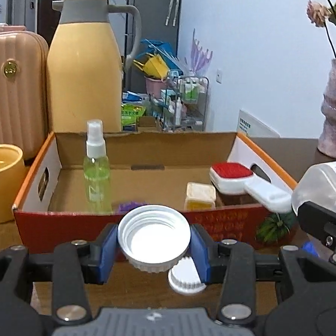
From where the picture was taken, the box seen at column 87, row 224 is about 10.1 inches away.
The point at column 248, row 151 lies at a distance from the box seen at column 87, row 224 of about 11.8 inches.
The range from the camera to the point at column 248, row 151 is 17.9 inches.
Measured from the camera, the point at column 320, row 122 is 38.0 inches away.
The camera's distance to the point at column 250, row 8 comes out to 53.9 inches.
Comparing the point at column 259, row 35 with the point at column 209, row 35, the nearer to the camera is the point at column 259, row 35.
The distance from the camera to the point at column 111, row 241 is 4.9 inches.
